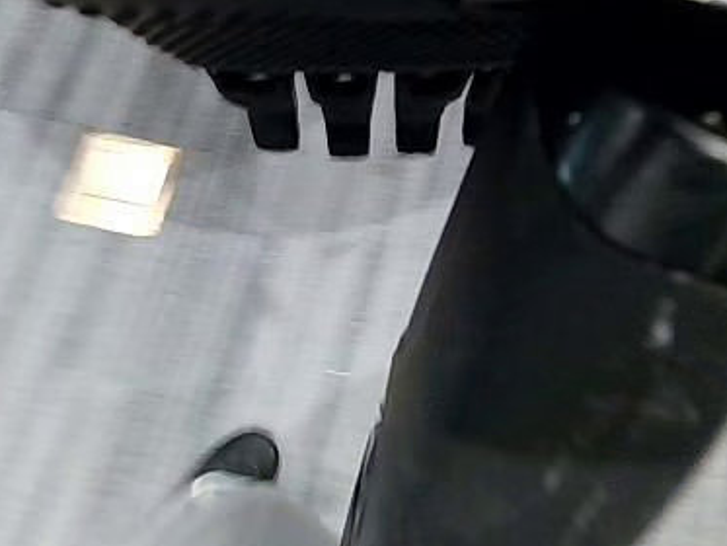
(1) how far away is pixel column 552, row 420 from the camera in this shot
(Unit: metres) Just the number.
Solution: 0.062
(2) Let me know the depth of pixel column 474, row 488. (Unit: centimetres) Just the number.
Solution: 7.0
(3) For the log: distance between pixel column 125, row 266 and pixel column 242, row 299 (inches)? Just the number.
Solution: 5.2
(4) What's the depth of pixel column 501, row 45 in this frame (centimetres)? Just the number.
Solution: 6.4
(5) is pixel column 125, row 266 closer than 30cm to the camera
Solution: no
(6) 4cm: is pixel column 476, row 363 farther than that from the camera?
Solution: yes
